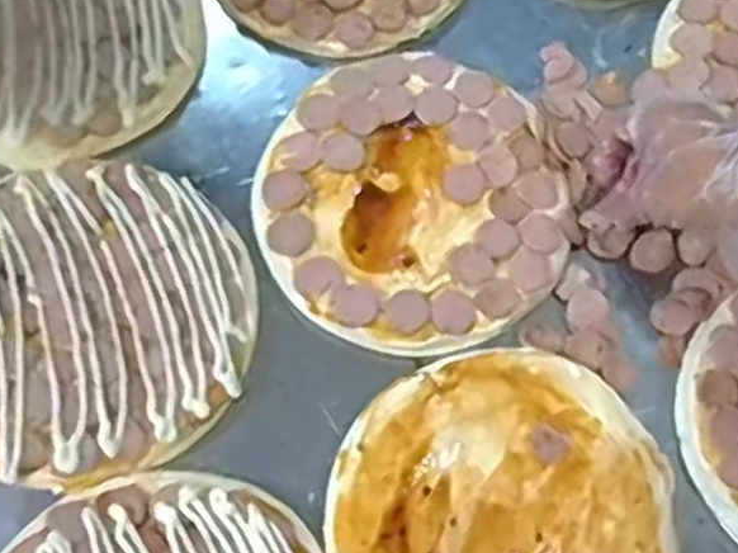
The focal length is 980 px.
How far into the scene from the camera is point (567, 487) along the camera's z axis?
22.43 inches

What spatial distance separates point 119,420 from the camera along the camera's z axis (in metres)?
0.573

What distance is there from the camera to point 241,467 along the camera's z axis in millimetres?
591

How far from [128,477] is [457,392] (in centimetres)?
19.6

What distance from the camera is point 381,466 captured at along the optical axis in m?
0.570

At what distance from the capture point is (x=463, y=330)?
1.972ft

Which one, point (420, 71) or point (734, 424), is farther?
point (420, 71)

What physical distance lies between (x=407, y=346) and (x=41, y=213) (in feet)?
0.777

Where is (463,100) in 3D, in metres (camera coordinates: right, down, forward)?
(0.063, -0.116, 0.646)

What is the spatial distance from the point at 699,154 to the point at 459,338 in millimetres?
179

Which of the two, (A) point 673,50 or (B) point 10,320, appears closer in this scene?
(B) point 10,320

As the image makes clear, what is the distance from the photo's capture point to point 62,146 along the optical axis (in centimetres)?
63.5

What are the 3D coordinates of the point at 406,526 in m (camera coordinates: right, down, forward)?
(0.022, 0.142, 0.556)

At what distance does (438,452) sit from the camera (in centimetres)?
57.4

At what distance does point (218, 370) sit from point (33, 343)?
0.106m

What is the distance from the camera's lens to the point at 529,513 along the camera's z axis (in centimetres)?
56.4

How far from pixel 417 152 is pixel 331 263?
0.096m

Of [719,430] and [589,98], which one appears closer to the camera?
[719,430]

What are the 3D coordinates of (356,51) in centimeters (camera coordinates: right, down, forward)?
(-0.8, -15.5, 67.5)

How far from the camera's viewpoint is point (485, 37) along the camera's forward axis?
2.295 feet

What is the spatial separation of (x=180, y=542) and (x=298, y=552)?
65 mm
